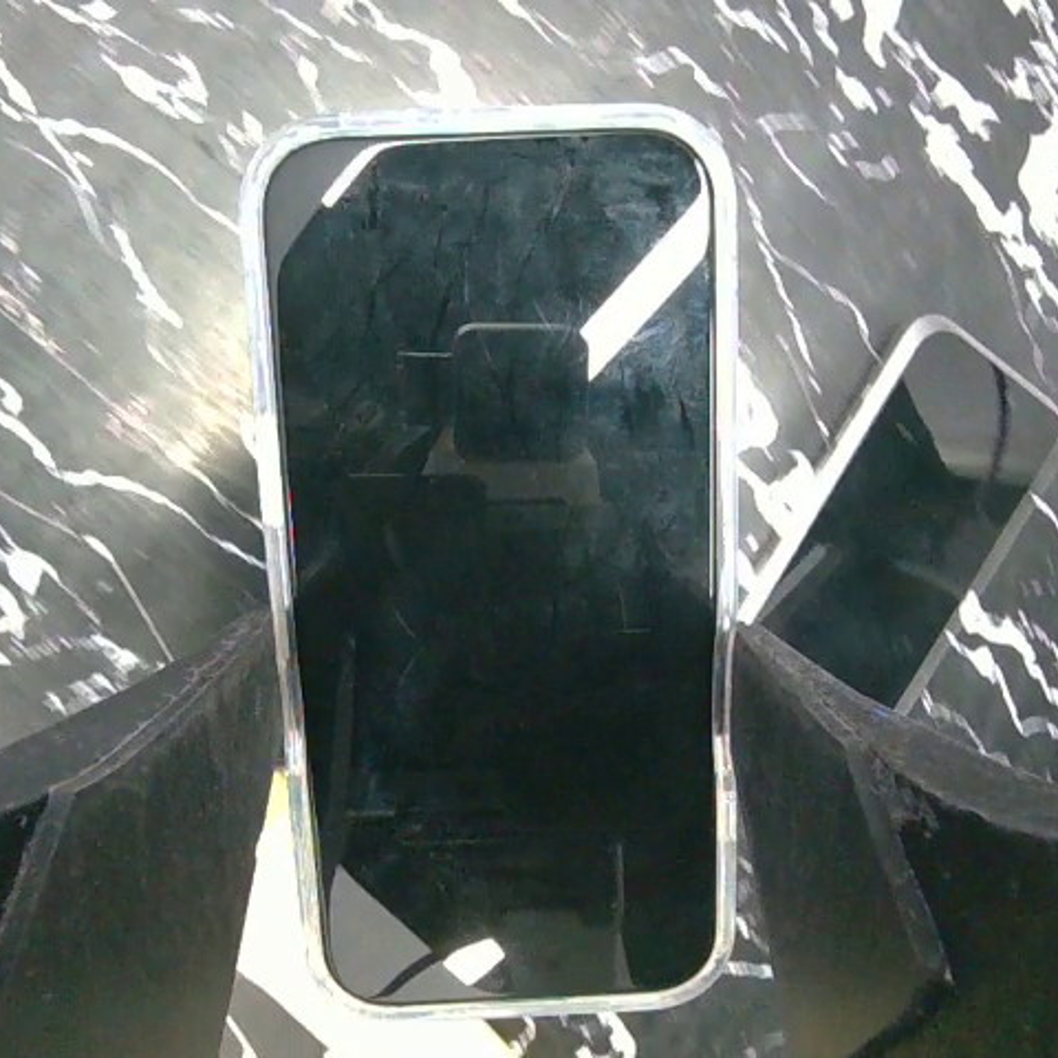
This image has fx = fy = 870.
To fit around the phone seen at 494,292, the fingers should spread 7.5 centimeters.
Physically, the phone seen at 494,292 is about 14.9 centimeters in length.
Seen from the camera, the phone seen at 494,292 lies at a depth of 13.2 centimeters.
